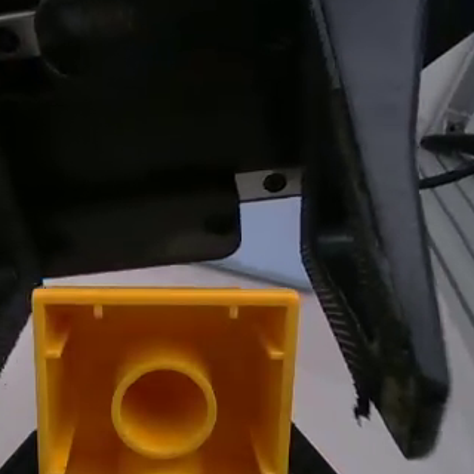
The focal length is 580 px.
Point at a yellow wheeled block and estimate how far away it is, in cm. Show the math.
Pixel: (165, 382)
Edges: (39, 442), (288, 442)
Span in the image = 288 − 39 = 249 px
Physical span ≈ 3.2 cm
Distance = focal length × physical span ÷ span in the image = 580 × 3.2 ÷ 249 = 7.5 cm
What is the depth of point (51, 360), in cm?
7.2
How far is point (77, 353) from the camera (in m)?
0.079
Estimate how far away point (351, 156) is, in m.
0.083
